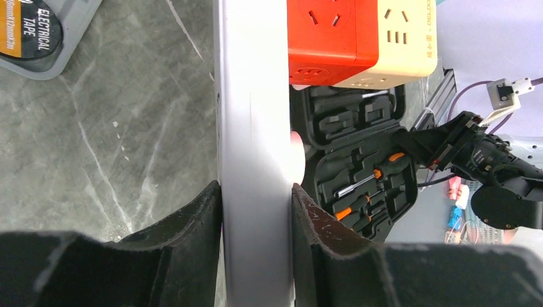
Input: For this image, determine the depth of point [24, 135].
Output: about 0.19 m
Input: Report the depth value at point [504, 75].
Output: about 0.67 m
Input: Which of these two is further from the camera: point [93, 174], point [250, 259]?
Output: point [93, 174]
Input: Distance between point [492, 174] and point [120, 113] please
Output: about 0.45 m
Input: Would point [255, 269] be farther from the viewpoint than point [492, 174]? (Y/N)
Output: N
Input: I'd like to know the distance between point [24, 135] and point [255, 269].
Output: about 0.19 m
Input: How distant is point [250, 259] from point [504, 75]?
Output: about 0.83 m
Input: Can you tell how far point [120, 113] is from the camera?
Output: about 0.23 m
